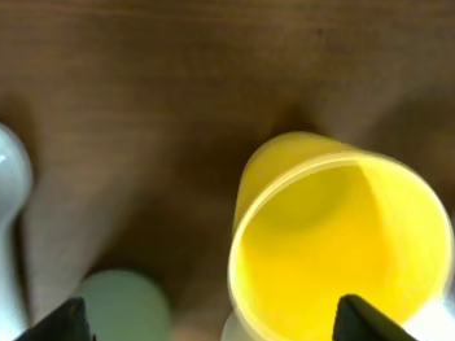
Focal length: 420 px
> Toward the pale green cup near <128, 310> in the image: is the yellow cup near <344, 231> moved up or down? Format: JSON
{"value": "down"}
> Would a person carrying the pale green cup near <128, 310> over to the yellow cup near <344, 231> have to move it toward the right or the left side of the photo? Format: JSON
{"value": "right"}
